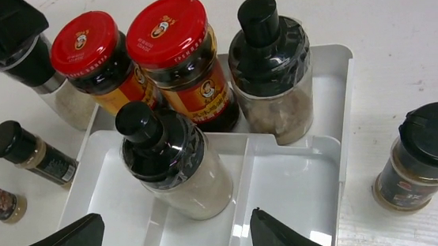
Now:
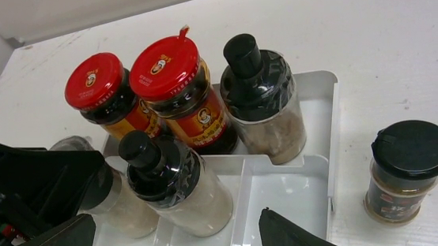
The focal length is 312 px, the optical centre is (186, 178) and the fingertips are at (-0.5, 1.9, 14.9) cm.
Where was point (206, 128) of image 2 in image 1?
[209, 102]
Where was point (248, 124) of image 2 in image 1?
[256, 99]
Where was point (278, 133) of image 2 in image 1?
[283, 111]
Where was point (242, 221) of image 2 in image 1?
[243, 204]
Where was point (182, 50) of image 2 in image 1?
[188, 12]
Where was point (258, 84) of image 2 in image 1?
[272, 55]
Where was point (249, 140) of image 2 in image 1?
[254, 117]
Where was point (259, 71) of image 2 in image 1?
[276, 39]
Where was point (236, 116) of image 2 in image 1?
[244, 90]
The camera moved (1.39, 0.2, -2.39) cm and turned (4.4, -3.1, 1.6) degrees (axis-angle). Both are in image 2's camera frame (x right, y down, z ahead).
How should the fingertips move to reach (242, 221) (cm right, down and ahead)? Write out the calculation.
In image 1: (243, 204)
Lens distortion: small
Corrected for the turn = (243, 204) rotated by (-4.4, 3.1, -1.6) degrees = (262, 227)
Parallax in x = 262 − 242 = 20 px
Pixels from centre = 262 − 186 = 76 px
Depth = (focal length × move right − pixels from centre × move ahead) ÷ parallax = (312 × 1.39 − 76 × (-2.39)) ÷ 20 = (433.68 − (-181.64)) ÷ 20 = 615.32 ÷ 20 = 30.8 cm
Right of the camera = (x − centre x) × depth ÷ focal length = (242 − 186) × 30.8 ÷ 312 = 5.5 cm
Down from the camera = (y − centre y) × depth ÷ focal length = (221 − 178) × 30.8 ÷ 312 = 4.2 cm
Offset = (right, down, depth) − fingertips = (5.5, 4.2, 30.8) − (-0.5, 1.9, 14.9) = (6.0, 2.3, 15.9) cm
If I closed now, would that point be between the fingertips? no
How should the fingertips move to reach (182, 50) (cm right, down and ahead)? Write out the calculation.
In image 1: (188, 12)
Lens distortion: small
Corrected for the turn = (188, 12) rotated by (-4.4, 3.1, -1.6) degrees = (200, 41)
Parallax in x = 200 − 182 = 18 px
Pixels from centre = 200 − 186 = 14 px
Depth = (focal length × move right − pixels from centre × move ahead) ÷ parallax = (312 × 1.39 − 14 × (-2.39)) ÷ 18 = (433.68 − (-33.46)) ÷ 18 = 467.14 ÷ 18 = 26.0 cm
Right of the camera = (x − centre x) × depth ÷ focal length = (182 − 186) × 26.0 ÷ 312 = -0.3 cm
Down from the camera = (y − centre y) × depth ÷ focal length = (50 − 178) × 26.0 ÷ 312 = -10.7 cm
Offset = (right, down, depth) − fingertips = (-0.3, -10.7, 26.0) − (-0.5, 1.9, 14.9) = (0.2, -12.6, 11.1) cm
If I closed now, would that point be between the fingertips? no
